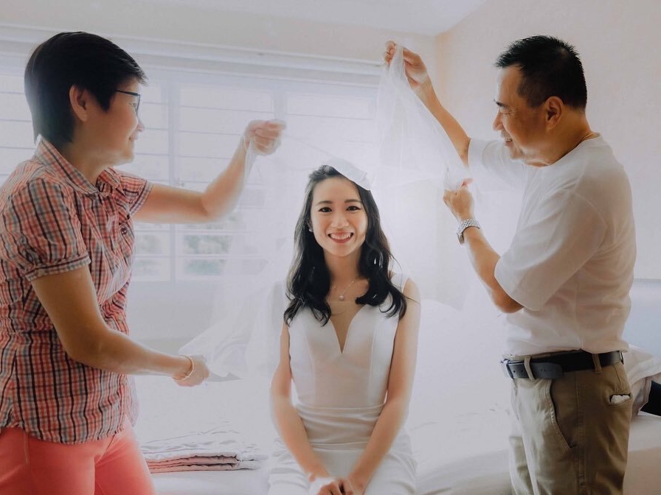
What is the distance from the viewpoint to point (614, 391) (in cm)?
134

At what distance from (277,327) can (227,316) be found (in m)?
0.20

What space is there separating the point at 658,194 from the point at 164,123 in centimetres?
262

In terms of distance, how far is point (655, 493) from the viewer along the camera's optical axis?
1793 millimetres

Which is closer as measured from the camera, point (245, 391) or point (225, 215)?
point (225, 215)

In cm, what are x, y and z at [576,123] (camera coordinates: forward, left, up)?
(141, -64, 32)

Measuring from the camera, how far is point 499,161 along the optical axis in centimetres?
183

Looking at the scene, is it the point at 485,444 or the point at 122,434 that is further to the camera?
the point at 485,444

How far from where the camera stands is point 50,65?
3.55 ft

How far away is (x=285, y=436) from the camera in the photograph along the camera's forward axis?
5.66ft

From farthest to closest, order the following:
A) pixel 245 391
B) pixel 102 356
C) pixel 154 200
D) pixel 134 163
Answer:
pixel 134 163, pixel 245 391, pixel 154 200, pixel 102 356

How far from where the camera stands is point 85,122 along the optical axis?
3.73 feet

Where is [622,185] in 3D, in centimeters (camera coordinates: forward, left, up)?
(130, -70, 15)

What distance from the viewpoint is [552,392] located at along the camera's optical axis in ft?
4.49

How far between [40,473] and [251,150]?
3.54ft

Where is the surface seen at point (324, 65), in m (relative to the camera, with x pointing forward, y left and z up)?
(3.47, 0.04, 1.17)

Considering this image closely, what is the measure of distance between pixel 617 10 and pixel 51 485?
2591mm

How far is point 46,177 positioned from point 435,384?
6.17ft

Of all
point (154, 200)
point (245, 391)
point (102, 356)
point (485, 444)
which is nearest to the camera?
point (102, 356)

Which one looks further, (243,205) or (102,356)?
(243,205)

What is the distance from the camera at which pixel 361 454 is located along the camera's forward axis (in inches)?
65.3

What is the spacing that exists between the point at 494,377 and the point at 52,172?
78.0 inches

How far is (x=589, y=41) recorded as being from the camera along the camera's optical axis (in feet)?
7.97
